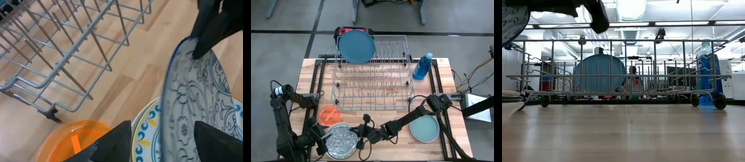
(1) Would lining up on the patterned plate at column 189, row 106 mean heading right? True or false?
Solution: true
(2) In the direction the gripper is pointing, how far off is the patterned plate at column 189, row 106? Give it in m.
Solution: 0.059
